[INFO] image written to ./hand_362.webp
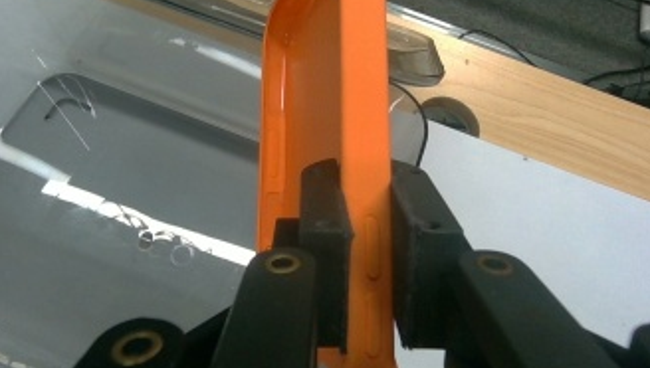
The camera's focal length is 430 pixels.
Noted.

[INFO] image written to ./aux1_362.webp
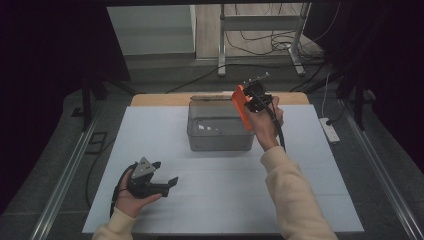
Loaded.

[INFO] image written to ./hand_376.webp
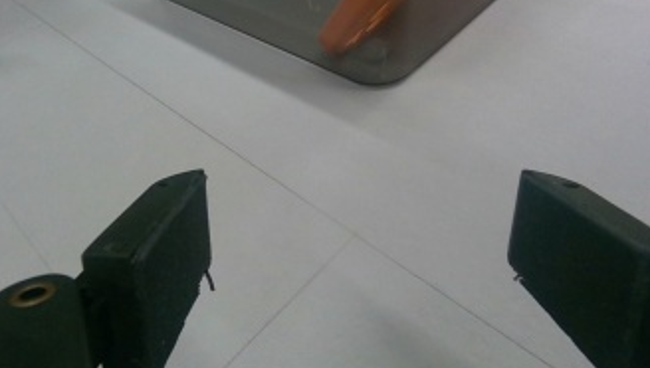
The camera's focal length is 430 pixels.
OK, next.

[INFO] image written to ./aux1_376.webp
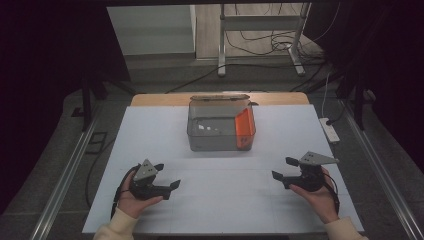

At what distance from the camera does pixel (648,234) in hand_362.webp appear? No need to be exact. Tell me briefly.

Looks like 0.28 m.

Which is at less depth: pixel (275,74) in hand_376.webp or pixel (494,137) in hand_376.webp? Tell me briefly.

Should be pixel (494,137) in hand_376.webp.

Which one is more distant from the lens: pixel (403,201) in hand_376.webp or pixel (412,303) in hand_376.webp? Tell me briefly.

Probably pixel (403,201) in hand_376.webp.

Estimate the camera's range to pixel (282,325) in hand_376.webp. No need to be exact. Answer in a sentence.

I'd estimate 0.15 m.

